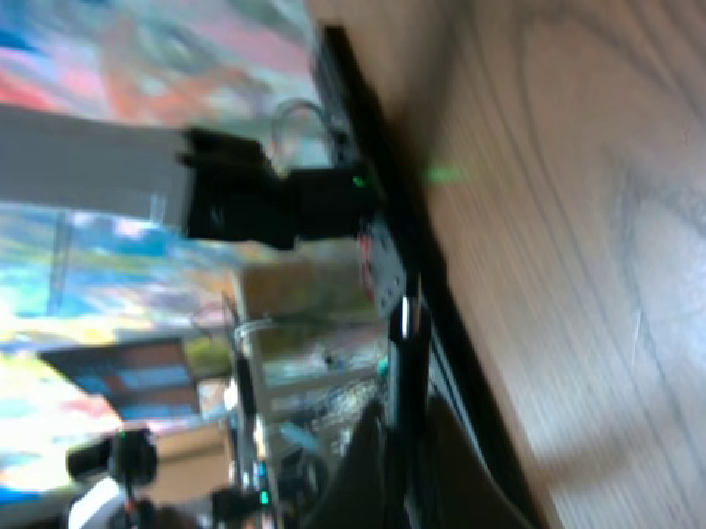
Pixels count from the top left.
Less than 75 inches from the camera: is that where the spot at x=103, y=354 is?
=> Yep.
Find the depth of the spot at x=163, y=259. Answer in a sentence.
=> Seen from the camera, the spot at x=163, y=259 lies at a depth of 58.5 inches.
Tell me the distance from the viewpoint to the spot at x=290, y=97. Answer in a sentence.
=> The estimated depth of the spot at x=290, y=97 from the camera is 41.3 inches.
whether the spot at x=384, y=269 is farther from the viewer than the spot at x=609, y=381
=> Yep.
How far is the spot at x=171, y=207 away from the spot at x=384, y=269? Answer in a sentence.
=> The Euclidean distance from the spot at x=171, y=207 to the spot at x=384, y=269 measures 6.3 inches.
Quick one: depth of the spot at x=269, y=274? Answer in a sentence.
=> The spot at x=269, y=274 is at a depth of 66.6 inches.
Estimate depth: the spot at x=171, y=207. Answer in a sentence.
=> The depth at the spot at x=171, y=207 is 12.7 inches.
